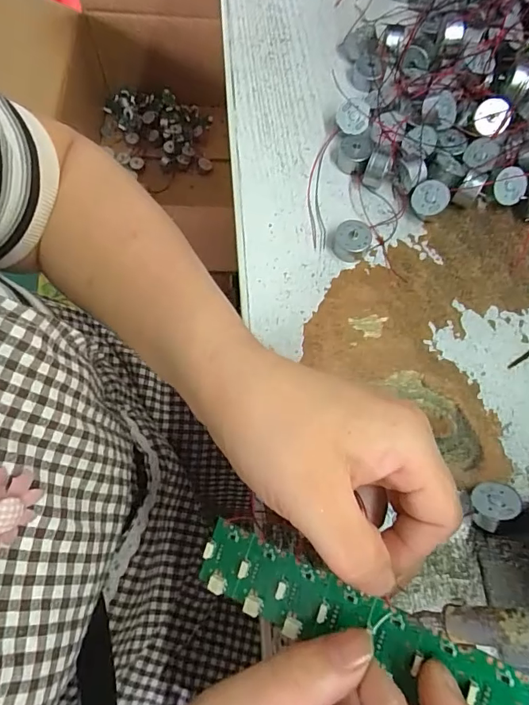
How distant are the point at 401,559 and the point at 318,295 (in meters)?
0.167

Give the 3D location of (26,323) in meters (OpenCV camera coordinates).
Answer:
(-0.103, -0.012, 0.198)

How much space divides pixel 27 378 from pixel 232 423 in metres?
0.097

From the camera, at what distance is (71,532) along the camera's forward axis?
220mm

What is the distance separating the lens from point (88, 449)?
230 mm

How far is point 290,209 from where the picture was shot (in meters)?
0.313

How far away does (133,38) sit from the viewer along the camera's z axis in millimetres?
738

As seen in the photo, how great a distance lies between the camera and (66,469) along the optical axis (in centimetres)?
22.2

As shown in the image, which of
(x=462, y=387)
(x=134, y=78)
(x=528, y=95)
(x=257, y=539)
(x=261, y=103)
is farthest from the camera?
(x=134, y=78)

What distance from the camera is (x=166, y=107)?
80.9 centimetres

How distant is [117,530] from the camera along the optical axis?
0.253 meters

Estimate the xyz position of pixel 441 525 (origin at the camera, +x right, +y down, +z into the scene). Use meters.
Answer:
(0.068, 0.066, 0.171)

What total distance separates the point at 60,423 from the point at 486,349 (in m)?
0.246

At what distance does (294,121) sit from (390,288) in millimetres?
150

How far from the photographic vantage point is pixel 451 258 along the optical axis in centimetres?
30.2

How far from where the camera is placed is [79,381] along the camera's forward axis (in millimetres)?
228

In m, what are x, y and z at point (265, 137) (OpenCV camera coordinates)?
(0.001, -0.157, 0.335)

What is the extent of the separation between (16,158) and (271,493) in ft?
0.690

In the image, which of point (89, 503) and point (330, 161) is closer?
point (89, 503)

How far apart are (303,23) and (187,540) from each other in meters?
0.448

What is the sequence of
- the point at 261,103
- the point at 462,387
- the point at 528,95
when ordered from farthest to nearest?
the point at 261,103
the point at 528,95
the point at 462,387

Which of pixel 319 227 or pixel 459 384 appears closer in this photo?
pixel 459 384

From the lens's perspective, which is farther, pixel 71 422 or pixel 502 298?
pixel 502 298
